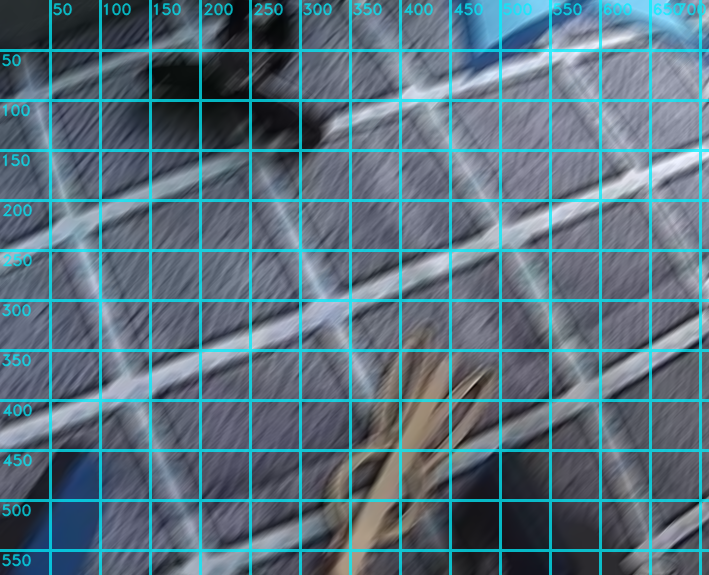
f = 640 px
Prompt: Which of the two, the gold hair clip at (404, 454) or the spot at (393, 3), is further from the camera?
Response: the spot at (393, 3)

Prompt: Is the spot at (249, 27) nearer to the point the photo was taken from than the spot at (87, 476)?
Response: nope

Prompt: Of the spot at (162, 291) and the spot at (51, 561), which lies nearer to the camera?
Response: the spot at (51, 561)

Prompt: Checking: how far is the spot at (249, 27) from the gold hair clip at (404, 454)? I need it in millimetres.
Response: 96 mm

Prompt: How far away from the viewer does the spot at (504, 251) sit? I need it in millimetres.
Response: 137 mm

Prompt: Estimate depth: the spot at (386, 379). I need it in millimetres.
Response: 125 mm

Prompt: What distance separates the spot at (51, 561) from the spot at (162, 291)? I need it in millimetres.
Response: 61 mm

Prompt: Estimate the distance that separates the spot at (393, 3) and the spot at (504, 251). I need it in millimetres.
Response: 72 mm

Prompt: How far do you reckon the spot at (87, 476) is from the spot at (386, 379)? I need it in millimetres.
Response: 60 mm

